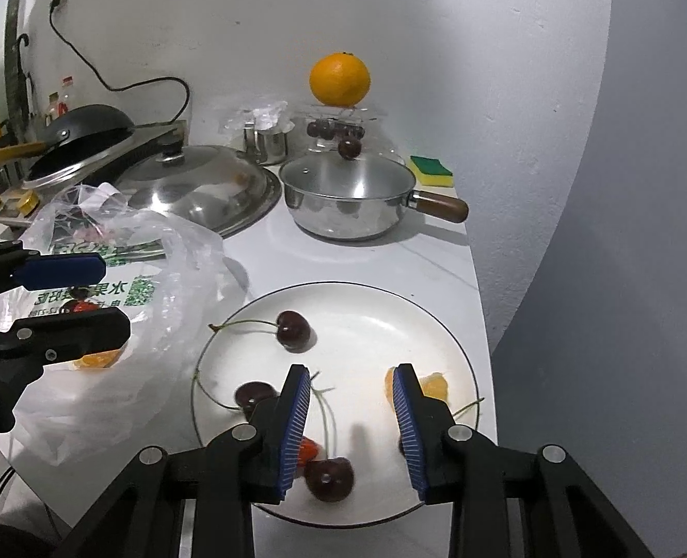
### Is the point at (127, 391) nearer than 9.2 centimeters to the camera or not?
nope

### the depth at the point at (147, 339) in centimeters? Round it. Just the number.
21

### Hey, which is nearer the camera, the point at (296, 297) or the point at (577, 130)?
point at (296, 297)

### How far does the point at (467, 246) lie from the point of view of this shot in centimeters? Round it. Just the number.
39

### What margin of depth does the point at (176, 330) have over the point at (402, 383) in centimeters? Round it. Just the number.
10

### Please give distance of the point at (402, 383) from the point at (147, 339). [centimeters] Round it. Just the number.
21

